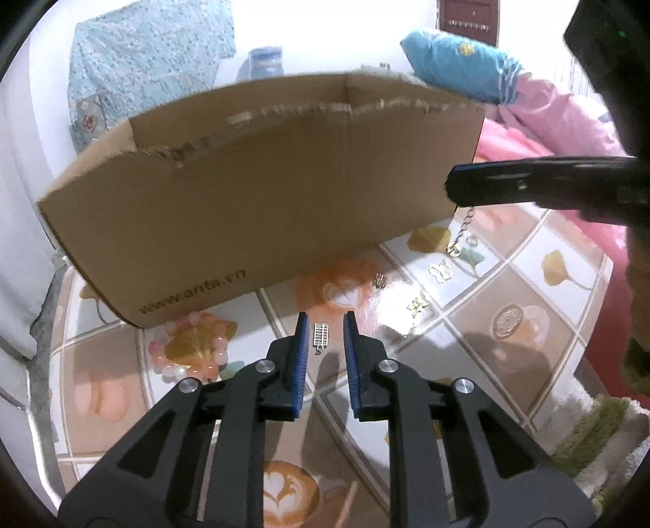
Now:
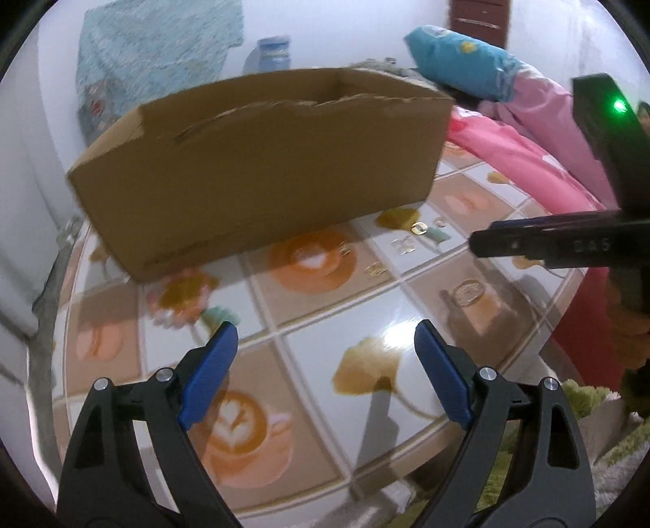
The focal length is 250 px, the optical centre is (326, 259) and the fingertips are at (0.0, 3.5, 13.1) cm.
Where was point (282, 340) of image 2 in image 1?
[325, 401]
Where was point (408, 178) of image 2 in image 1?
[439, 192]
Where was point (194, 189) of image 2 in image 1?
[200, 219]
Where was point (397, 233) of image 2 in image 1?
[432, 257]
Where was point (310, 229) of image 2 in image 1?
[337, 258]
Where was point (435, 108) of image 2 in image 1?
[469, 116]
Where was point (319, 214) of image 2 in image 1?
[348, 241]
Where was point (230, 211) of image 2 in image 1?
[246, 245]
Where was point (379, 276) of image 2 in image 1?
[422, 312]
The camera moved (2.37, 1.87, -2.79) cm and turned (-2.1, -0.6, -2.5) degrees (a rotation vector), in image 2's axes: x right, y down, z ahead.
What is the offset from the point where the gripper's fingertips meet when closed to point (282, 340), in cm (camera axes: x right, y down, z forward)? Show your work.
Match in image 1: (325, 401)
Lens distortion: too large to triangulate
Estimated depth ≈ 14.8 cm
Right of the camera ≈ -2.7 cm
Down from the camera ≈ 5.1 cm
Offset = (right, down, depth) − fingertips = (-2.7, 5.1, 14.8) − (0.0, 3.5, 13.1) = (-2.7, 1.6, 1.7) cm
If I closed now, would that point be between the fingertips? no
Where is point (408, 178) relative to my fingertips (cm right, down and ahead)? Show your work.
Match in image 1: (439, 192)
Lens distortion: too large to triangulate
Estimated depth ≈ 21.4 cm
Right of the camera ≈ 7.6 cm
Down from the camera ≈ -7.5 cm
Offset = (right, down, depth) − fingertips = (7.6, -7.5, 21.4) − (0.0, 3.5, 13.1) = (7.6, -11.0, 8.3) cm
If I closed now, would that point be between the fingertips? no
